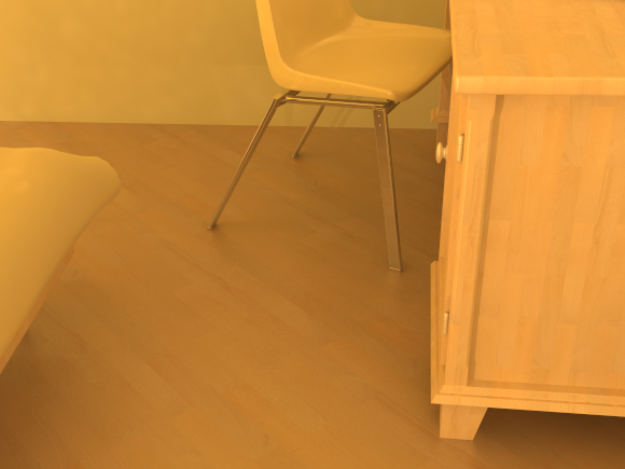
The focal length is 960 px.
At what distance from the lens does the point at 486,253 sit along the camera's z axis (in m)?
1.64

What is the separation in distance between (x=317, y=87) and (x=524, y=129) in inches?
32.0

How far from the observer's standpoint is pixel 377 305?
222 cm

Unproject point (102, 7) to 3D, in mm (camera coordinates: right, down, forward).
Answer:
(-661, -716, 3008)

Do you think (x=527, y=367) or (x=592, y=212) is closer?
(x=592, y=212)

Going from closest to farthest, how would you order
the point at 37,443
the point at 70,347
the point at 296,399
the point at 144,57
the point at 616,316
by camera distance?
the point at 616,316, the point at 37,443, the point at 296,399, the point at 70,347, the point at 144,57

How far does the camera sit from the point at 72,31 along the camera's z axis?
306cm

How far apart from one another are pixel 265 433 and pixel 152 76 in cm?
162

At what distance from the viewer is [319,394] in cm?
193

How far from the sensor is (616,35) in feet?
5.24

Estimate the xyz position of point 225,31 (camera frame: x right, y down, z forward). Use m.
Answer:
(-0.27, -0.63, 3.01)

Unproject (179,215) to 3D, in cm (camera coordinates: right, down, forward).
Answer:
(-37, -5, 262)

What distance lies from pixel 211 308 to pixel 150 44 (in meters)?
1.18

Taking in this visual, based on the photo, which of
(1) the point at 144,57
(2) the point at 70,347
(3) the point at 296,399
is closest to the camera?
(3) the point at 296,399

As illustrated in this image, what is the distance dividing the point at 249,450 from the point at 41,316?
27.0 inches

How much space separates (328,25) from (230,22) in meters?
0.53

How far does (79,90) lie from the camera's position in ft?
10.3

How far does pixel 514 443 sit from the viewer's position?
5.93 ft

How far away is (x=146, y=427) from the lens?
184cm

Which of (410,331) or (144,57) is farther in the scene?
(144,57)

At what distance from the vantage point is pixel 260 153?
9.72 feet

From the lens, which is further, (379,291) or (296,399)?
(379,291)

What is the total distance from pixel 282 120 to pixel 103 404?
1464 millimetres
